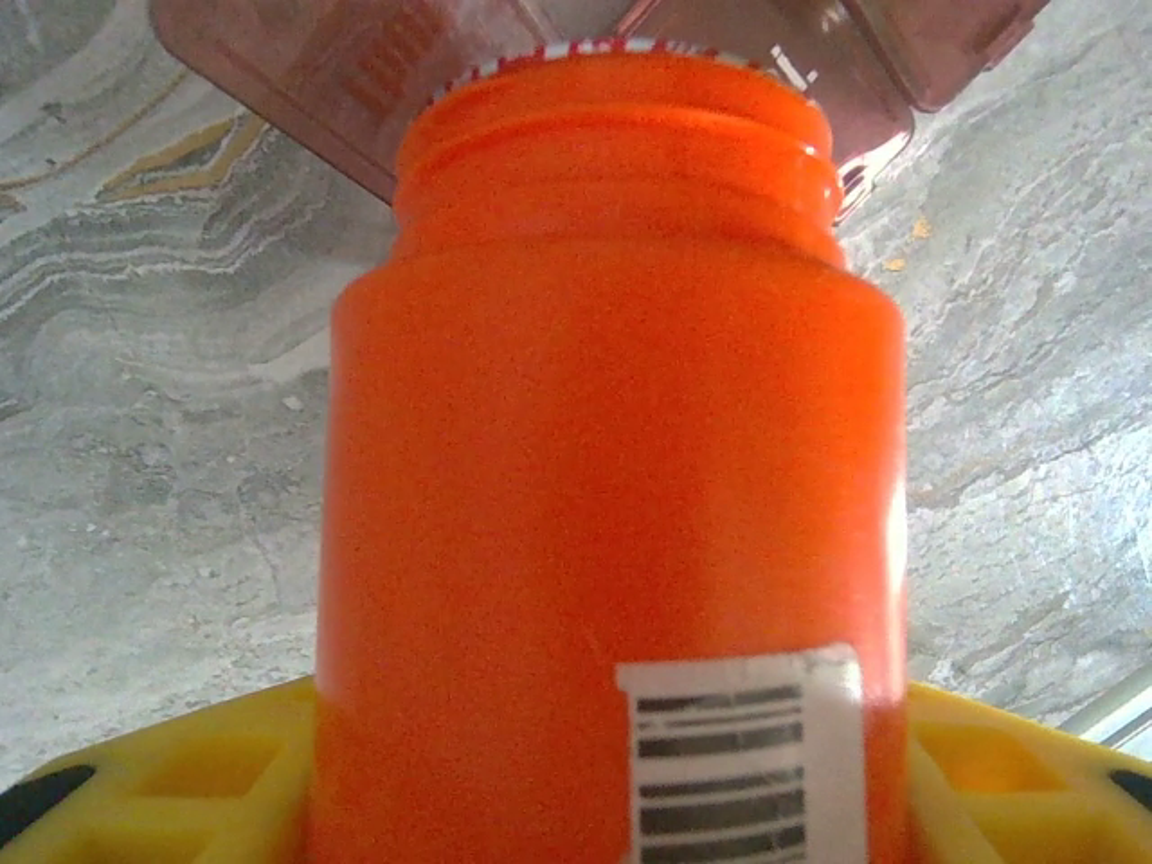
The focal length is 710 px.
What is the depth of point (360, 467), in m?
0.063
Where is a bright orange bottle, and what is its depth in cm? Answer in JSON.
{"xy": [612, 468], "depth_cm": 5.6}
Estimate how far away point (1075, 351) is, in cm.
15.1
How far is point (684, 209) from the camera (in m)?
0.061
